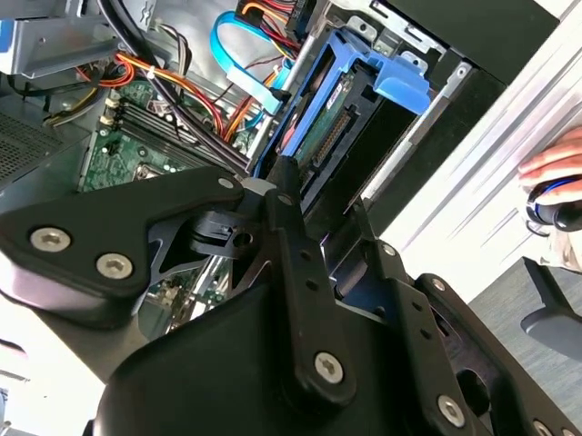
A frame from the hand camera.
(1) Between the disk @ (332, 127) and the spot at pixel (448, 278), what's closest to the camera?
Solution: the disk @ (332, 127)
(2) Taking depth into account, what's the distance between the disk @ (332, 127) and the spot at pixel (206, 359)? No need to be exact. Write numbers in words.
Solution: ten centimetres
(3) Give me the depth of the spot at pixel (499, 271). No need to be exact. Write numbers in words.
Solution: forty-seven centimetres
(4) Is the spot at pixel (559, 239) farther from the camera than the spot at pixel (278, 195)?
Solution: yep
